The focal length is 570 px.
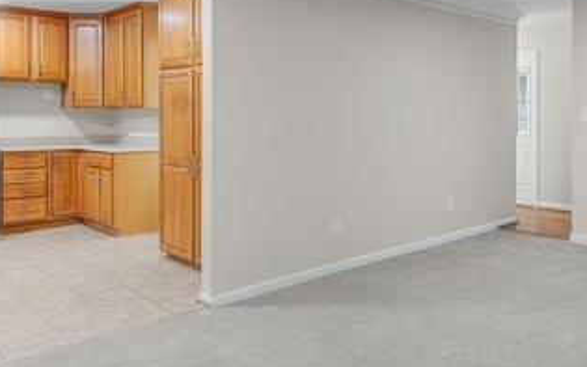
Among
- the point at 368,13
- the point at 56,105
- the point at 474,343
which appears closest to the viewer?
the point at 474,343

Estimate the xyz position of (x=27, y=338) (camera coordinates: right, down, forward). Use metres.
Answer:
(-1.48, 0.85, 3.52)

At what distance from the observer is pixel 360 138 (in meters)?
4.76

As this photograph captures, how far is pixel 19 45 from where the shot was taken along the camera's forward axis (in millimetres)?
6448

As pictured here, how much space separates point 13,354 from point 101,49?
4.21 metres

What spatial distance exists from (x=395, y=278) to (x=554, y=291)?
44.9 inches

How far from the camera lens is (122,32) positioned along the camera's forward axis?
6368 millimetres

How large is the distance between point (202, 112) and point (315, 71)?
92cm

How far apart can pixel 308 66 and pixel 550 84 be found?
178 inches

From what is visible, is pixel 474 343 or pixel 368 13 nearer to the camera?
pixel 474 343

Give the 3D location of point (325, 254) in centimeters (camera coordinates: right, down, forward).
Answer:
(26, 54, 459)

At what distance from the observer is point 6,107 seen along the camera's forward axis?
688 cm

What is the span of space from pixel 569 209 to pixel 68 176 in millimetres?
6119

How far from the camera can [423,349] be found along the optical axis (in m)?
3.12

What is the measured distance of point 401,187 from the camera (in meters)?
5.14

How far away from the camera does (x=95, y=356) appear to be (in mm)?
3217

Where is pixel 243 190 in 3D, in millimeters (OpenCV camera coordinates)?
(-331, 39, 4040)

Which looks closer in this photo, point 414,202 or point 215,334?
point 215,334

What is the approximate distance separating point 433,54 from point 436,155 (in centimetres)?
97

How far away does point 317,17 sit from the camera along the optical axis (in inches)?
171

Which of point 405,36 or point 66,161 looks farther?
point 66,161

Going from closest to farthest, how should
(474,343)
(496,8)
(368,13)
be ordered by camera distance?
(474,343)
(368,13)
(496,8)

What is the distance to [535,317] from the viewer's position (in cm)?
350
